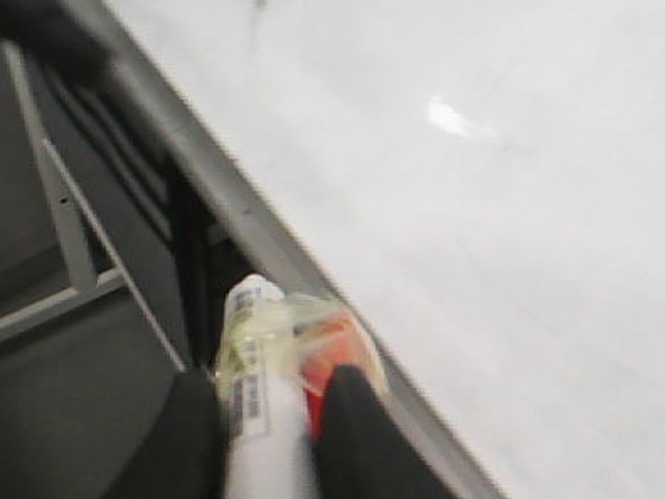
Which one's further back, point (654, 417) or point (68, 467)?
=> point (68, 467)
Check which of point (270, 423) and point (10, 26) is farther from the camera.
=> point (10, 26)
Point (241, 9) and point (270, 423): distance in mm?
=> about 275 mm
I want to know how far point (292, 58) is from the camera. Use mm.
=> about 326 mm
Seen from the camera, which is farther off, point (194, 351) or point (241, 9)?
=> point (194, 351)
